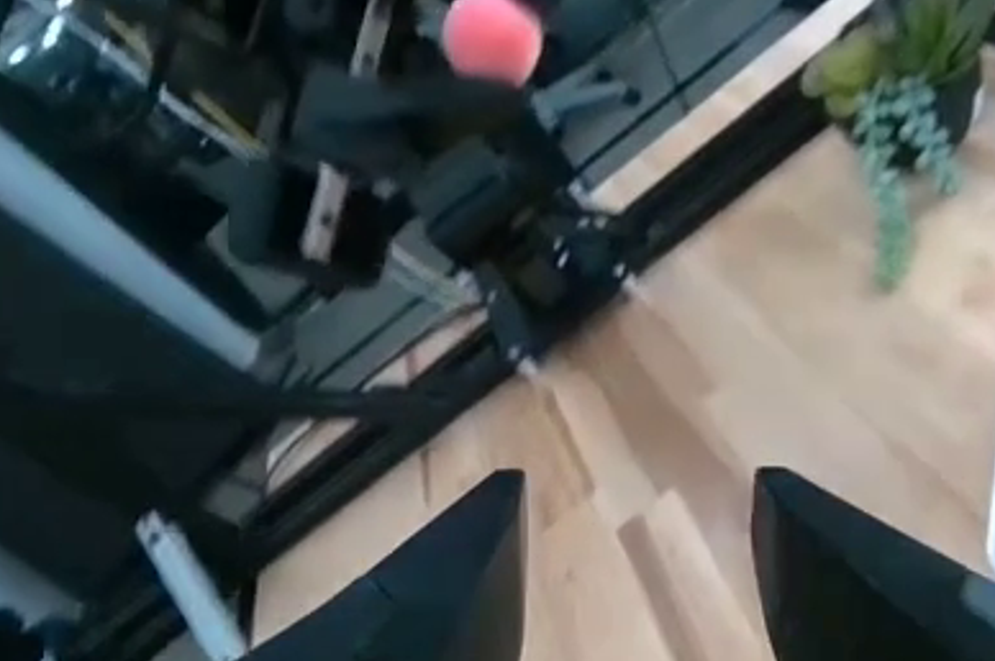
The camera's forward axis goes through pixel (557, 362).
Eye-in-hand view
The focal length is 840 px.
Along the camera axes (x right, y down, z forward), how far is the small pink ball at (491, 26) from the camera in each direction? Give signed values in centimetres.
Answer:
[-2.9, -11.7, 29.3]
